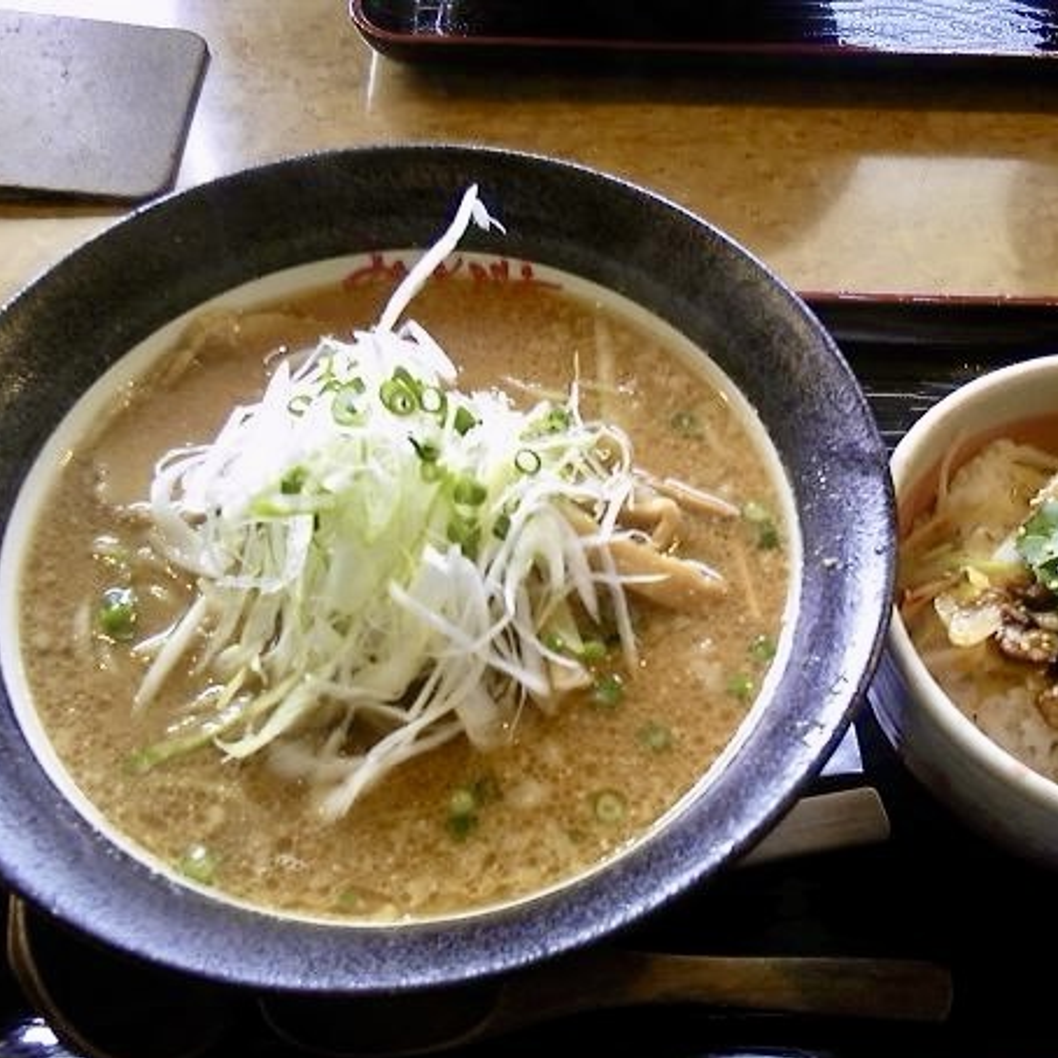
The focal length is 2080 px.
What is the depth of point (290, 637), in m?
0.446
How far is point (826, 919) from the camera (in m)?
0.466
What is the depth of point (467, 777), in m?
0.445
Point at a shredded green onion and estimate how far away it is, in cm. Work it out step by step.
Location: (388, 553)
Edge pixels: (140, 753), (579, 408)
Span in the image = √((579 − 140)² + (753 − 408)²) = 558 px
Real span ≈ 12.1 cm
Distance = focal length × real span / span in the image = 2080 × 12.1 / 558 = 45.1 cm
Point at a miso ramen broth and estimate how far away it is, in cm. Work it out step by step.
Location: (453, 786)
Edge pixels: (40, 716), (788, 527)
Span in the image = √((788 − 40)² + (716 − 527)²) = 772 px
Real span ≈ 16.8 cm
Distance = focal length × real span / span in the image = 2080 × 16.8 / 772 = 45.3 cm
